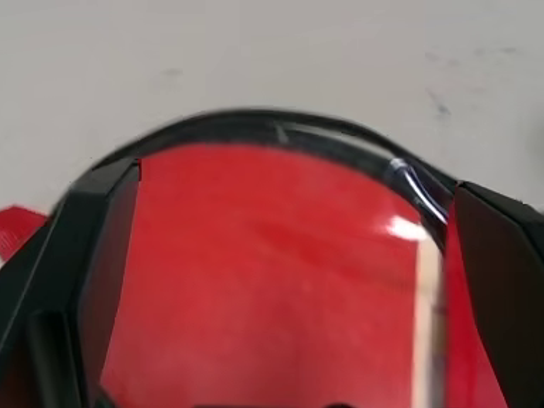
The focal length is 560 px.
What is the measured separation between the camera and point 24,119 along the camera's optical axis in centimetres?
26.1

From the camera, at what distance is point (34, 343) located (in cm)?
7.8

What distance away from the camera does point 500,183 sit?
29.9 centimetres

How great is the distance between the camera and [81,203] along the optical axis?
0.098 meters

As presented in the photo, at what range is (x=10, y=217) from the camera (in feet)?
0.750

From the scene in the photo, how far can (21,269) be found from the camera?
0.083 m

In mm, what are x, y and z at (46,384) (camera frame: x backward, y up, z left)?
(-83, -26, 33)

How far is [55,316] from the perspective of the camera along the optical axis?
0.077 m

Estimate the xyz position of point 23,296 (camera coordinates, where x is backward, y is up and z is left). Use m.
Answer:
(-0.079, -0.013, 0.035)

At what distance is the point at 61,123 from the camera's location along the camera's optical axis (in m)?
0.263

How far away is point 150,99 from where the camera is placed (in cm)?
28.3

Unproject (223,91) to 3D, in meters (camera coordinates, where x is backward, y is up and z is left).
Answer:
(-0.296, 0.061, 0.026)
